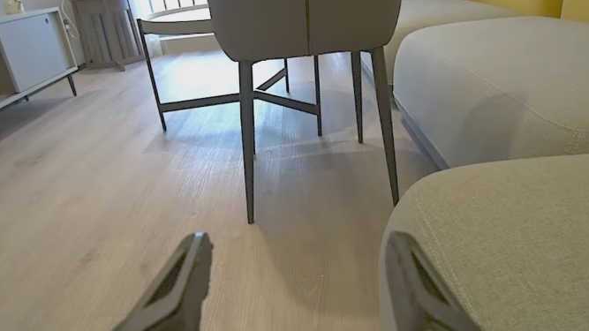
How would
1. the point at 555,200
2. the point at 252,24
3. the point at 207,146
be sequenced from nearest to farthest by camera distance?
the point at 555,200
the point at 252,24
the point at 207,146

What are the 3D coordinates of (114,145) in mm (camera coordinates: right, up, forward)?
(-752, 84, 1826)

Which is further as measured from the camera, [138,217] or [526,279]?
[138,217]

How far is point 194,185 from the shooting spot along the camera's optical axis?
1.377 meters

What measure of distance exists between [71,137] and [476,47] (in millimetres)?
1726

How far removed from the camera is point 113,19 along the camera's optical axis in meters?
3.417

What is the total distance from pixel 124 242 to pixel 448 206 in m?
0.905

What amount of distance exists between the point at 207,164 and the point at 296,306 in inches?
31.15

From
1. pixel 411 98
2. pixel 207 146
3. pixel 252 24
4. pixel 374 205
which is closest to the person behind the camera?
pixel 252 24

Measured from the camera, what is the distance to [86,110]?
7.754 feet

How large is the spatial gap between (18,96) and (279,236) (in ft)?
5.780

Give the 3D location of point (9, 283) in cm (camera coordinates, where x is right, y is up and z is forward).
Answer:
(-67.1, -27.9, 101.4)

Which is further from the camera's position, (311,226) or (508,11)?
(508,11)

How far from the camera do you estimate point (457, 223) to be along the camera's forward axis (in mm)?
428

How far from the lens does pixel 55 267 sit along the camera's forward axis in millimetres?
1060

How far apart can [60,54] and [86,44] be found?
40.96 inches

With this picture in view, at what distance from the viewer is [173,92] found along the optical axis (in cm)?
253.4

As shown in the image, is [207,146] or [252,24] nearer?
[252,24]

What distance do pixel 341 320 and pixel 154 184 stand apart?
852 millimetres

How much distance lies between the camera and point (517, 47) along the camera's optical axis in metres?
1.041

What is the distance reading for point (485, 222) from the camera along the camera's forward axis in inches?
16.29

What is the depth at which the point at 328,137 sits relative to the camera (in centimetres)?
159.7

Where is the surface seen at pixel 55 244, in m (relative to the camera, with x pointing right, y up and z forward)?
(-0.637, -0.212, 1.155)
